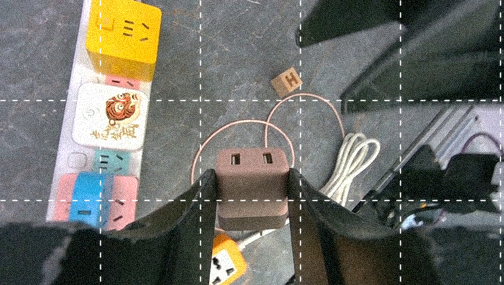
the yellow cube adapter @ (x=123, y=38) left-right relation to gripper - left
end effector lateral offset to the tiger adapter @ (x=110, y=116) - left by 4.9 in
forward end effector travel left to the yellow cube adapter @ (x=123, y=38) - 5.7 in
